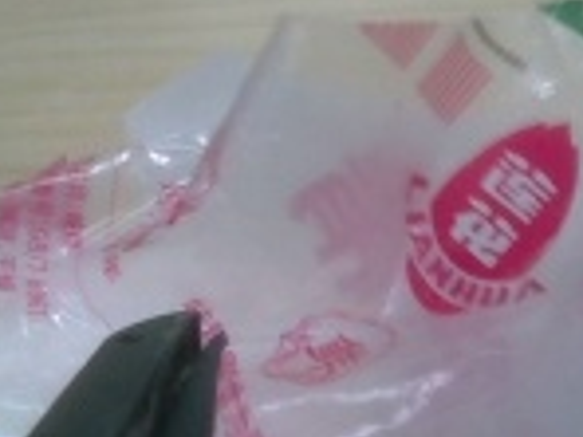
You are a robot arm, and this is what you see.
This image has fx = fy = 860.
> Estimate the camera's range to the spot at (147, 336). Roughly is fine.
9 cm
> is the camera less than 61 cm away from the spot at (143, 49)
Return a boolean.
true
> how far is it the spot at (147, 336) to the spot at (435, 159)
Roughly is fine.
5 cm
> Check if the spot at (25, 171) is closer to camera than the spot at (498, 257). Return a boolean.
false
